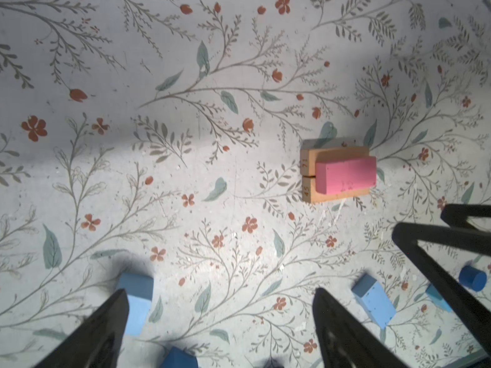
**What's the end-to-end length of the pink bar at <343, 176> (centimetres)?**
6.3 centimetres

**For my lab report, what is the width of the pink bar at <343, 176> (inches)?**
1.1 inches

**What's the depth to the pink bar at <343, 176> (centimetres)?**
20.4 centimetres

